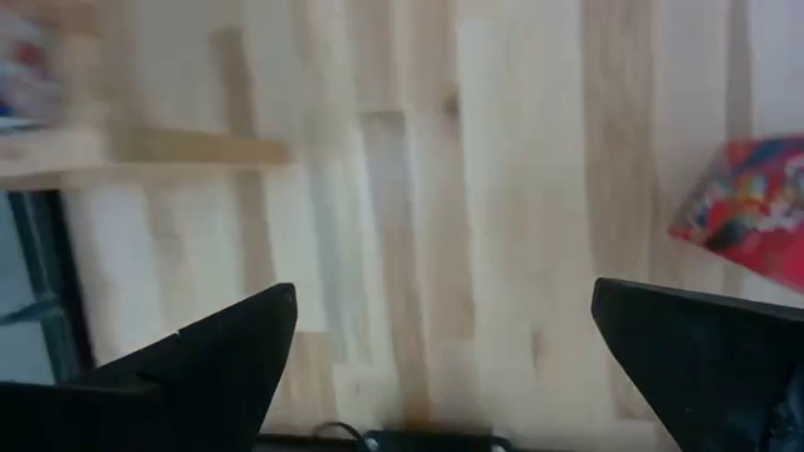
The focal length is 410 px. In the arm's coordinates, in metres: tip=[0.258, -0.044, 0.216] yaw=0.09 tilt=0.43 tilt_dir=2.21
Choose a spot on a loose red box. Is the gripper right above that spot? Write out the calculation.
Loose red box: at (748, 206)
Spot straight below the gripper: (483, 259)
Error right in the image ≈ 0.146 m
Error up in the image ≈ 0.033 m
Image right, in the arm's axes = (cos(yaw), sin(yaw)) = (cos(0.09), sin(0.09)) = (0.996, 0.090)
Image up, in the arm's axes = (-sin(yaw), cos(yaw)) = (-0.090, 0.996)
Move = error right × image right + error up × image up = 0.146 × (0.996, 0.090) + 0.033 × (-0.090, 0.996) = (0.142, 0.046) m
New position = tip + move = (0.258, -0.044) + (0.142, 0.046) = (0.400, 0.002) m
Distance to move = √(0.142² + 0.046²) = 0.149 m
Lined up (within 0.02 m)? 0.149 ≥ 0.02, so no
